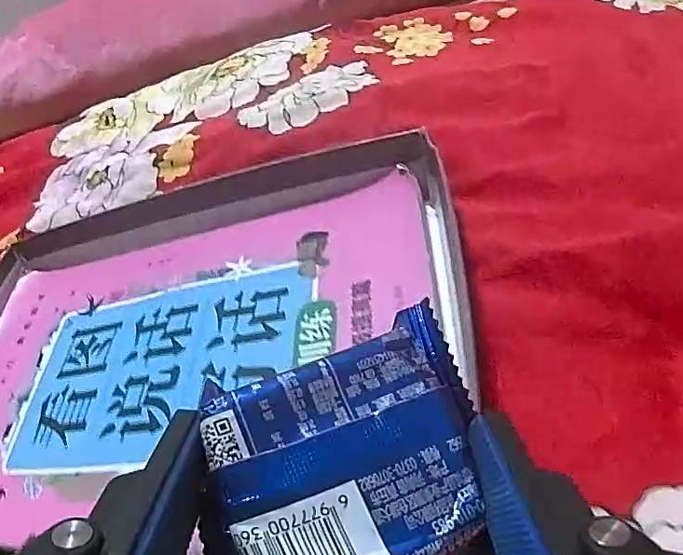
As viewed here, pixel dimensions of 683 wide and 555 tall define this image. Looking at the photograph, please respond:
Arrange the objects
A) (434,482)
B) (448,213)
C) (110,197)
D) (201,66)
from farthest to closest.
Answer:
(201,66) > (110,197) > (448,213) > (434,482)

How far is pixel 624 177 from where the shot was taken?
0.254 metres

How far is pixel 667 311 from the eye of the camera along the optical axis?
203mm

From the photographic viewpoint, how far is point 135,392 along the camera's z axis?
0.261 metres

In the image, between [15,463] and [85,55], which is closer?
[15,463]

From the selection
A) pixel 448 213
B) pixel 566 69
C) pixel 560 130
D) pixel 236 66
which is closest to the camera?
pixel 448 213

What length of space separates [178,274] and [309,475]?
23.4 centimetres

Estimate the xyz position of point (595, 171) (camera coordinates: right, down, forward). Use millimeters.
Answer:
(128, -53, 265)

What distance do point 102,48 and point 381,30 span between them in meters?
0.359

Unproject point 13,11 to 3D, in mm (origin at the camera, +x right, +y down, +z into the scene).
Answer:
(-1689, -1365, 2365)

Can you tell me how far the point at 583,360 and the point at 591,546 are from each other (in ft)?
0.473

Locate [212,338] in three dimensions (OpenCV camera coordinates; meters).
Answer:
(-0.063, 0.030, 0.274)

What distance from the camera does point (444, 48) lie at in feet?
1.415

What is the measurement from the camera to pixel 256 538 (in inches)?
4.07

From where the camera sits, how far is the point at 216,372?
0.839 feet

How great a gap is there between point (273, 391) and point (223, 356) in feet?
0.497

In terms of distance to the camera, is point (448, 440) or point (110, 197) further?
point (110, 197)

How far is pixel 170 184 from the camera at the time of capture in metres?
0.406

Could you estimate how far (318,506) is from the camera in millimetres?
107

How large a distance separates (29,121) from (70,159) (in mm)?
265

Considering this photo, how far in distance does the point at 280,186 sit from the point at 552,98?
0.571ft

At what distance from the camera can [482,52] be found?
0.404 metres

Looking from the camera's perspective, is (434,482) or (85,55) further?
(85,55)
